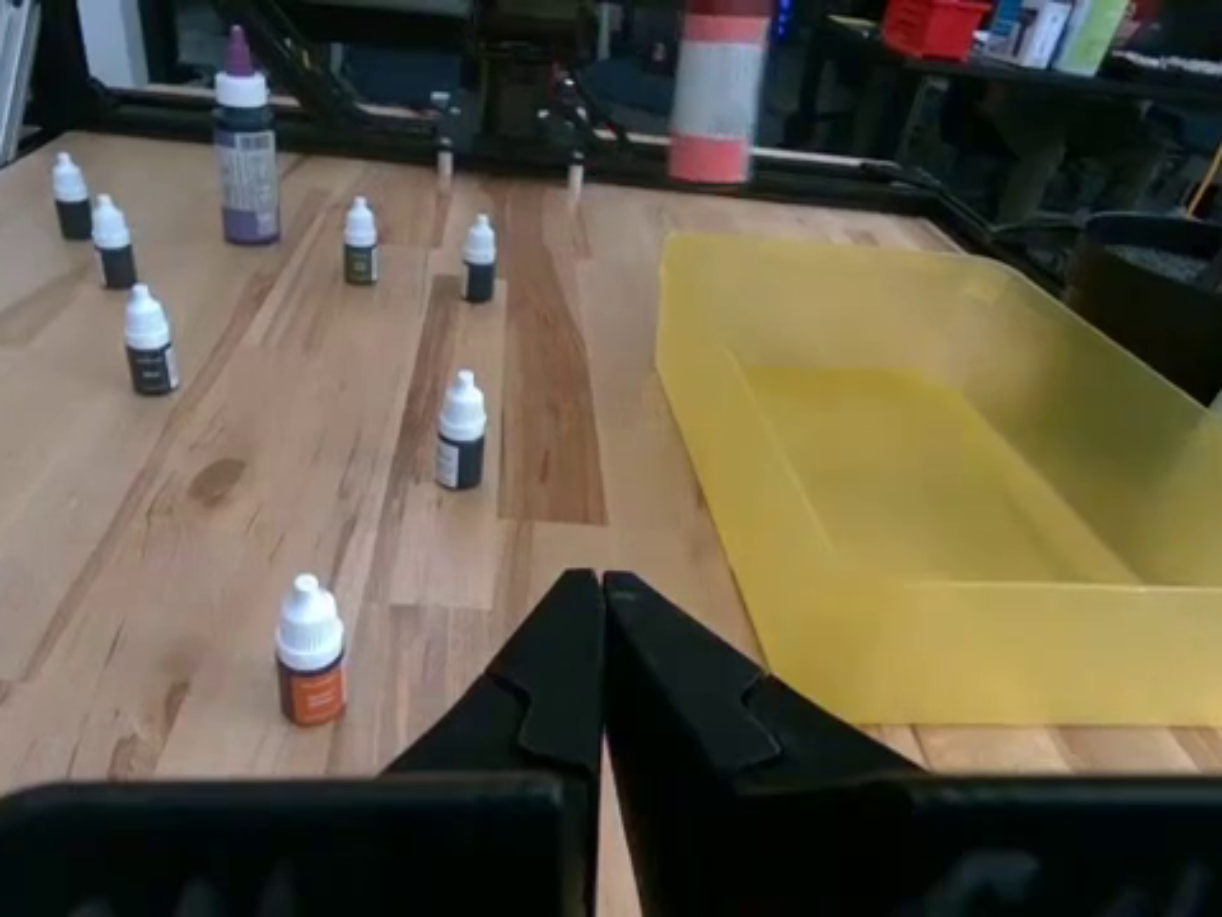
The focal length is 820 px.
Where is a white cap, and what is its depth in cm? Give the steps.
Pixel: (306, 625)
Endpoints: (309, 576), (309, 671)
Apparent size = 671 - 576 = 95 px
Actual size ≈ 2.7 cm
Distance = focal length × actual size / apparent size = 820 × 2.7 / 95 = 23.3 cm
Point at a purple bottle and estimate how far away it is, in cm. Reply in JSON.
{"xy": [245, 141], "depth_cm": 48.6}
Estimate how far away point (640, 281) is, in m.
0.539
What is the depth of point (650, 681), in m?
0.075
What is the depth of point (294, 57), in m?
0.674
